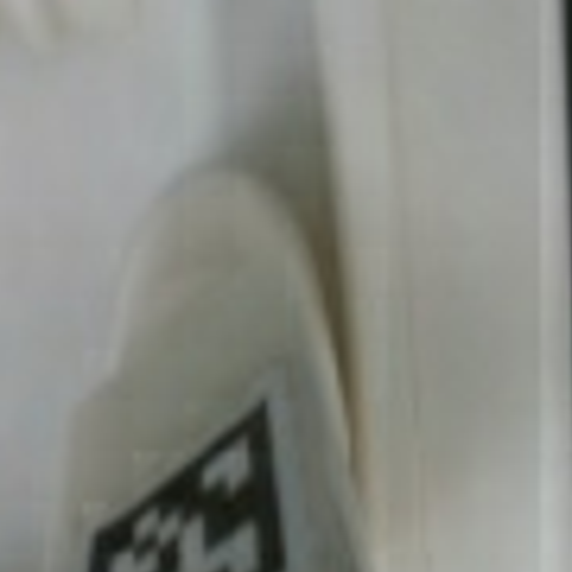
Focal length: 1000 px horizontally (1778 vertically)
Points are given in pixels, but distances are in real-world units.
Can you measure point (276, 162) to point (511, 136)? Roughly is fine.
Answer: approx 4 cm
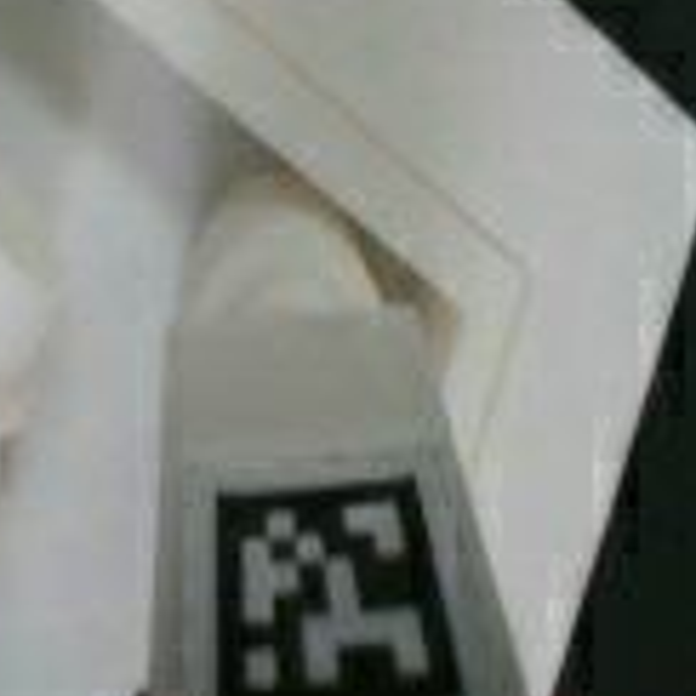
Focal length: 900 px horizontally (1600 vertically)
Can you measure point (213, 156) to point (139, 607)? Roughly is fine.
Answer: approx 5 cm
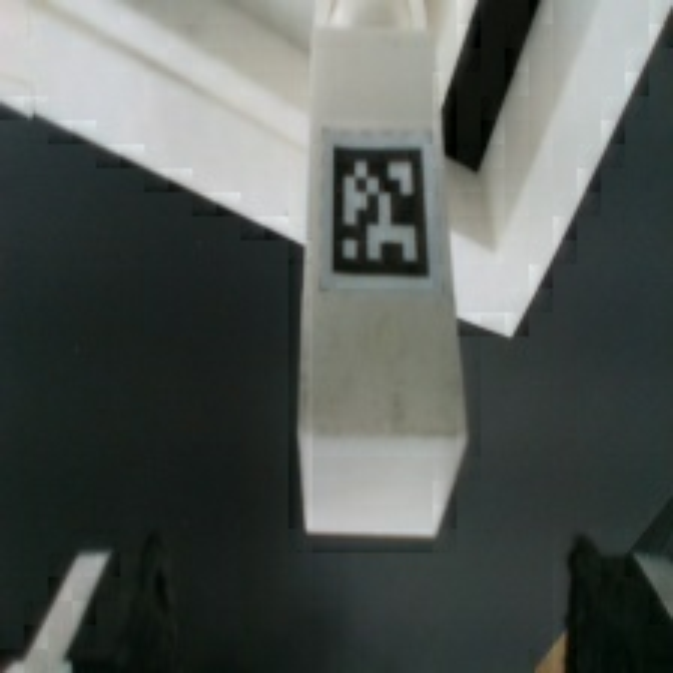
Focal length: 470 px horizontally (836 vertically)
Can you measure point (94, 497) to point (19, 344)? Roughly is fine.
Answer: approx 7 cm
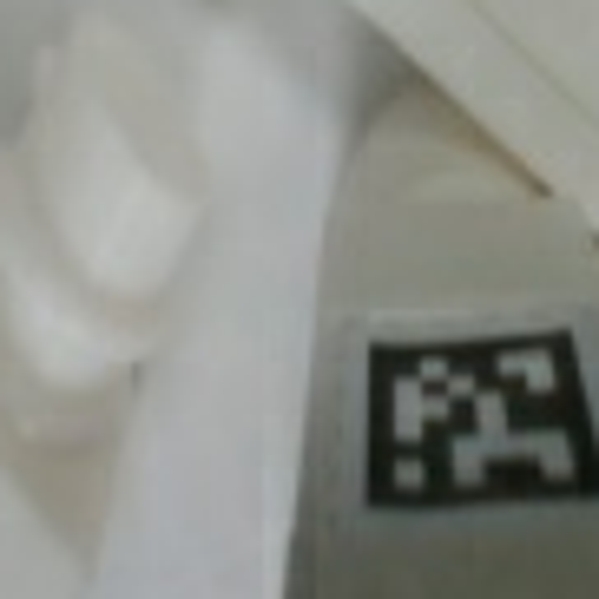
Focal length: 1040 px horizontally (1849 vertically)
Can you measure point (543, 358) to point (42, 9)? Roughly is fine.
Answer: approx 8 cm
